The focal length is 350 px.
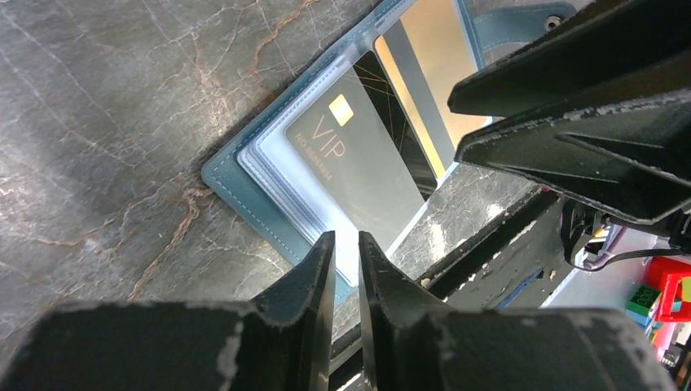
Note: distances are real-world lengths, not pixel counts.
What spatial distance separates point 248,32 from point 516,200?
0.786ft

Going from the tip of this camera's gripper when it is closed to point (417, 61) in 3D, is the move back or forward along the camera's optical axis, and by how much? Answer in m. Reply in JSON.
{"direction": "forward", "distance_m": 0.019}

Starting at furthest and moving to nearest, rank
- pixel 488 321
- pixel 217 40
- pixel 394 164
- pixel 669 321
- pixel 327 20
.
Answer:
pixel 669 321 > pixel 394 164 > pixel 327 20 > pixel 217 40 > pixel 488 321

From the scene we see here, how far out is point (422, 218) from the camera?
0.213 m

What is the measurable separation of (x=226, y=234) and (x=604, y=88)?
145mm

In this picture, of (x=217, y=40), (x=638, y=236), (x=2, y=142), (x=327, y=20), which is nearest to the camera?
(x=2, y=142)

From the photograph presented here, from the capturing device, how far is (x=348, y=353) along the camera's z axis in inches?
8.58

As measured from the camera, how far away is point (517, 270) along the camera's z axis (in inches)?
12.45

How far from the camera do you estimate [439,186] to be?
216 mm

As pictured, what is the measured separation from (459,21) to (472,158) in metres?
0.084

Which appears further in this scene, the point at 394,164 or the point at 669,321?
the point at 669,321

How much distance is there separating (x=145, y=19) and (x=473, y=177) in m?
0.200

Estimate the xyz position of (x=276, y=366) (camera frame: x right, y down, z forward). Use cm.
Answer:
(-1.0, 2.3, 4.9)

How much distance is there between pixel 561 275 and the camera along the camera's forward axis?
1.241 ft

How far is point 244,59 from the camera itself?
0.422 feet

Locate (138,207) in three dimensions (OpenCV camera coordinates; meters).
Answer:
(-0.073, 0.003, 0.120)

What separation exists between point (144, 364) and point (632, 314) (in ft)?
2.717

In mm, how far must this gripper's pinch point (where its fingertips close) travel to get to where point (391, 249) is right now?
46

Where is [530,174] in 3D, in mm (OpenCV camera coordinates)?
(72, -9, 142)

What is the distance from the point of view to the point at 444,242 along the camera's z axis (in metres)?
0.237

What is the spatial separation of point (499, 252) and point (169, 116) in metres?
0.260

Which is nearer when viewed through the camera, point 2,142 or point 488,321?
point 488,321

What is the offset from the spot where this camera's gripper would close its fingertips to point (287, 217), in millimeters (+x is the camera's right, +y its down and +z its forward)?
(-25, -10, -2)

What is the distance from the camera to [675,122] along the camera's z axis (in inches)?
4.59

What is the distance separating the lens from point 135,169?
117 mm

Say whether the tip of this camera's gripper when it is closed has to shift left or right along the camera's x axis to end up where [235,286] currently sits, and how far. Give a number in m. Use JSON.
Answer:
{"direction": "left", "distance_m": 0.047}

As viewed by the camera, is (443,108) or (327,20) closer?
(327,20)
